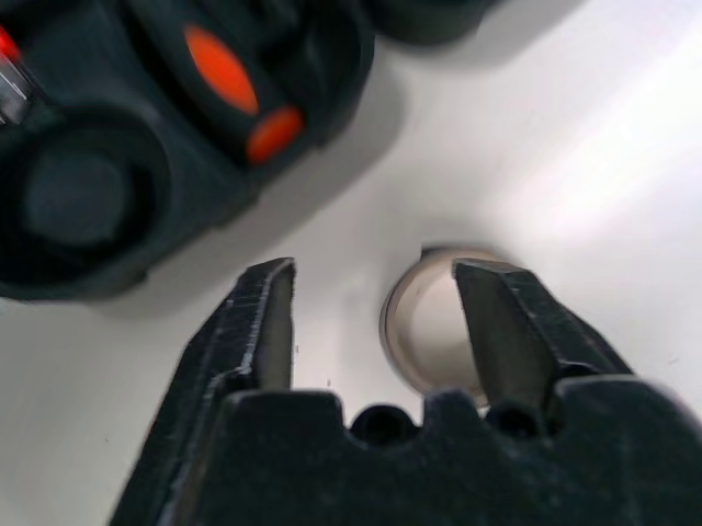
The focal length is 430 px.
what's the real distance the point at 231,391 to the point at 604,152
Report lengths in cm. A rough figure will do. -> 16 cm
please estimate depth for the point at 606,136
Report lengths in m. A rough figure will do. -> 0.16 m
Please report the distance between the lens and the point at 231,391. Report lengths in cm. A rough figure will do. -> 6 cm
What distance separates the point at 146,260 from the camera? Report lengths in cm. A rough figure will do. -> 13 cm
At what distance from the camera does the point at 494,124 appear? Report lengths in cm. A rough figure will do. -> 16 cm
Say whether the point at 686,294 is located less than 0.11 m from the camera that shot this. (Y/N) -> N
